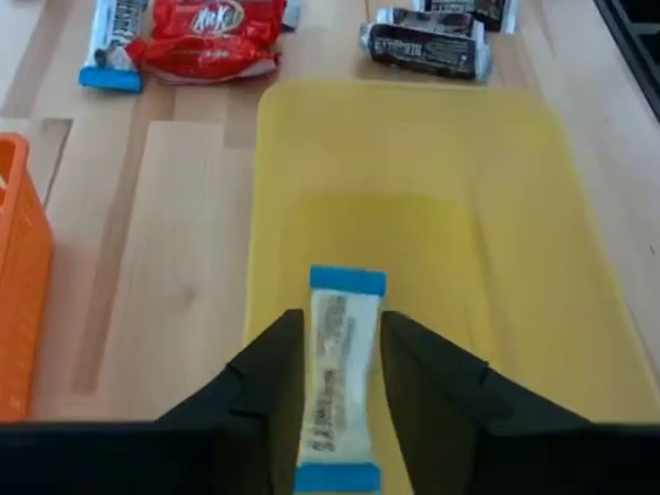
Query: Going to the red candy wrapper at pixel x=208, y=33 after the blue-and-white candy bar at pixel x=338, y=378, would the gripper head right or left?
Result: left
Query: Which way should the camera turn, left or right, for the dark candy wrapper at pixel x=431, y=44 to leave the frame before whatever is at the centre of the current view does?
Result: left
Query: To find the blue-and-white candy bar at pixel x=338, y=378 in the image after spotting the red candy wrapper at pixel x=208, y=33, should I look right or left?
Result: right
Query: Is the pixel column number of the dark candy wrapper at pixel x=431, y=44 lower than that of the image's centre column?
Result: no
